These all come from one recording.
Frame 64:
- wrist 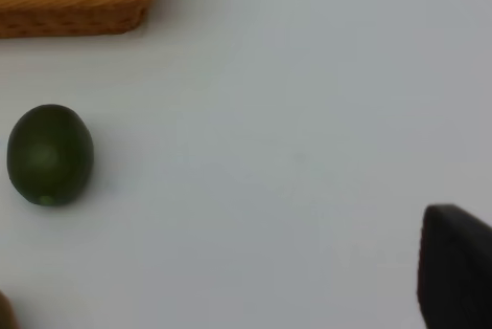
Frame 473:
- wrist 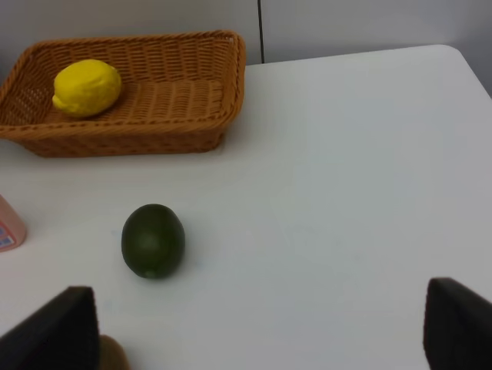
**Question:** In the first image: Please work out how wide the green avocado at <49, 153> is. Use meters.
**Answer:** 0.057

